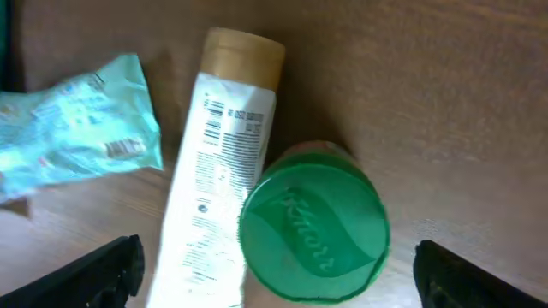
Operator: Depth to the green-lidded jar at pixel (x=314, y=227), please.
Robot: 11.9 centimeters
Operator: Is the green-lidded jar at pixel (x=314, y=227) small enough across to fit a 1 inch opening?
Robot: no
